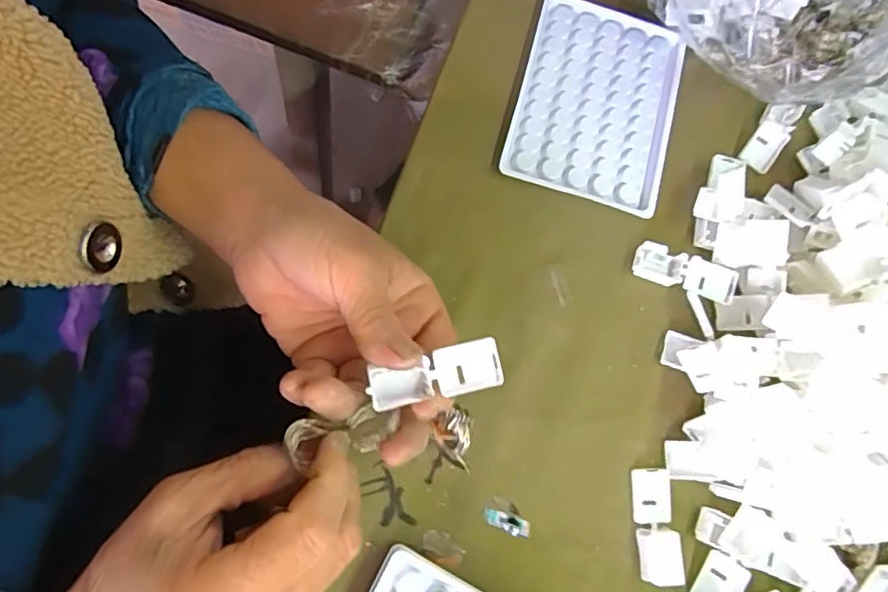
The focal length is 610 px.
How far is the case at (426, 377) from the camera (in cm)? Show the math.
Opposite edges: (366, 393), (500, 358)
True size ≈ 5.8 cm
Apparent size = √((500 - 366)² + (393 - 358)²) = 138 px
Depth = focal length × true size / apparent size = 610 × 5.8 / 138 = 25.6 cm
